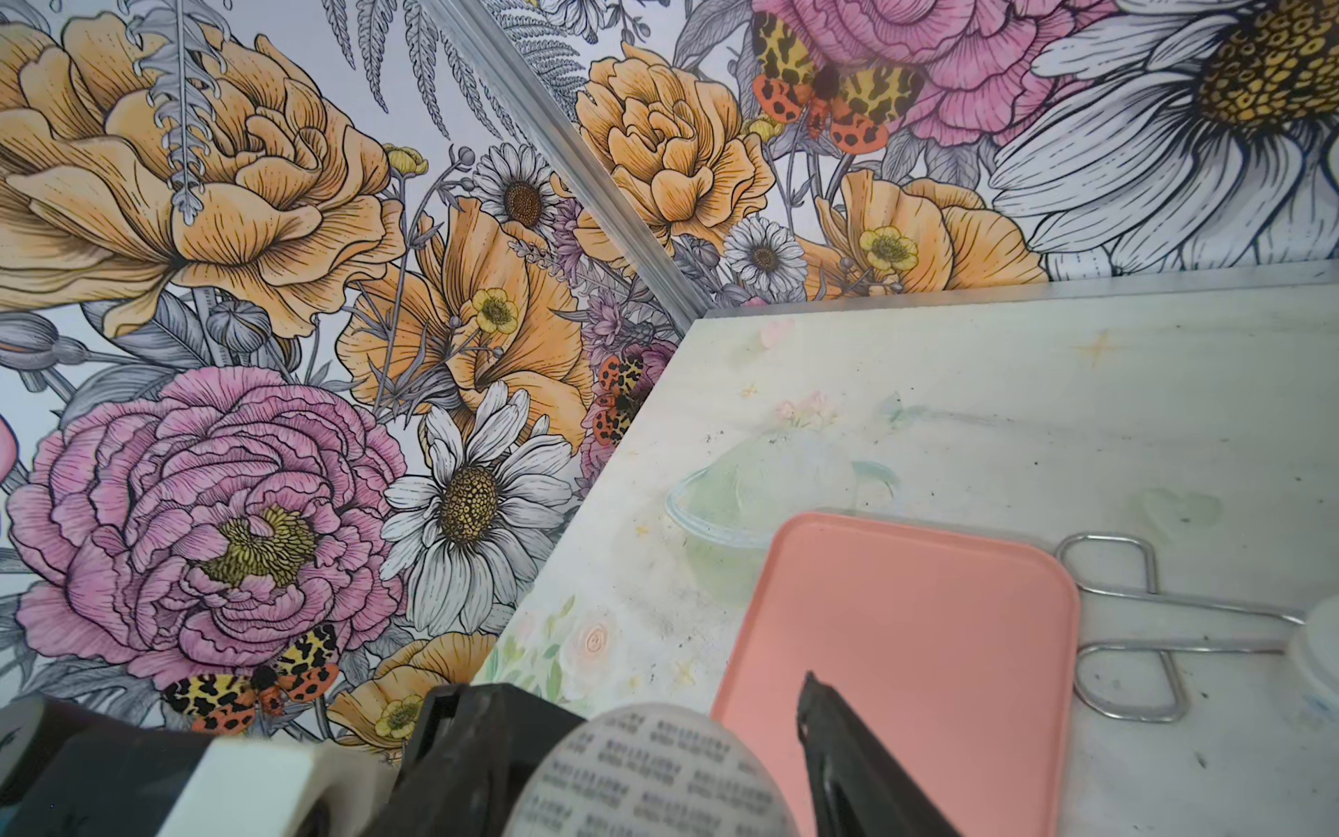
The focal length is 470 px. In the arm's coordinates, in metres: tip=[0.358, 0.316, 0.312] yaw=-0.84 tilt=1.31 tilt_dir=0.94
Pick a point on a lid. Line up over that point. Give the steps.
Lid: at (651, 784)
Going straight down, the gripper lands at: (660, 704)
Offset right in the picture ≈ 0.003 m
Offset up in the picture ≈ -0.013 m
Picture right, in the arm's axes = (cos(yaw), sin(yaw)) = (cos(-0.84), sin(-0.84)) = (0.667, -0.745)
Picture up, in the arm's axes = (-sin(yaw), cos(yaw)) = (0.745, 0.667)
Move = offset right · picture right + offset up · picture up = 0.003 · (0.667, -0.745) + (-0.013) · (0.745, 0.667) = (-0.008, -0.011) m
Target = tip + move = (0.358, 0.316) + (-0.008, -0.011) = (0.350, 0.305) m
Distance to move = √((-0.008)² + (-0.011)²) = 0.014 m
Lined up already (within 0.02 m)? 0.014 < 0.02, so yes
